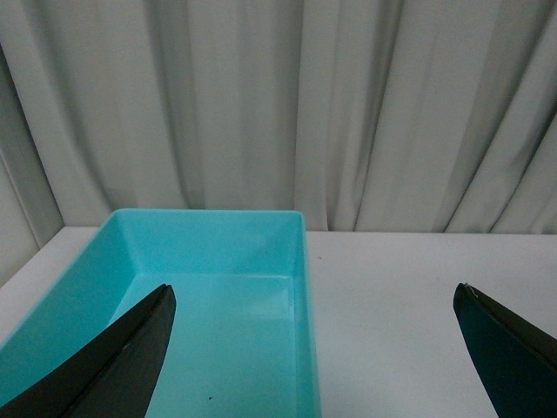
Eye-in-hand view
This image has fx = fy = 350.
[INFO] side shift to align with the turquoise bin at <95, 269> (centimeters): left by 22
